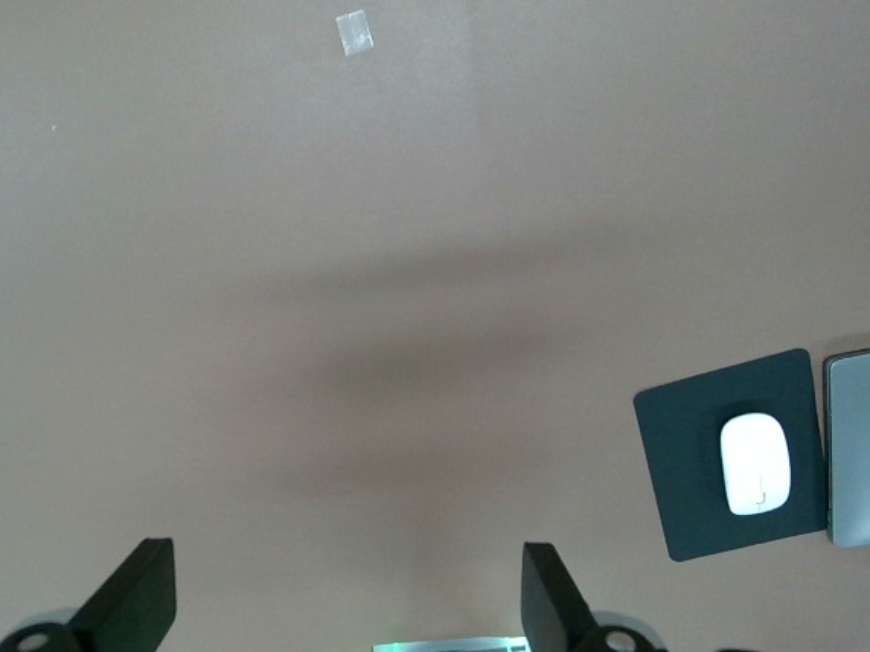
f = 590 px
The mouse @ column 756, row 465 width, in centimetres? 6.1 centimetres
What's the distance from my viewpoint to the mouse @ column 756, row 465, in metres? 0.566 metres
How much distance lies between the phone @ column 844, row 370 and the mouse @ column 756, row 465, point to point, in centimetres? 11.7 centimetres
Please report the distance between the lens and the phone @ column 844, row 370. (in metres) 0.538 metres
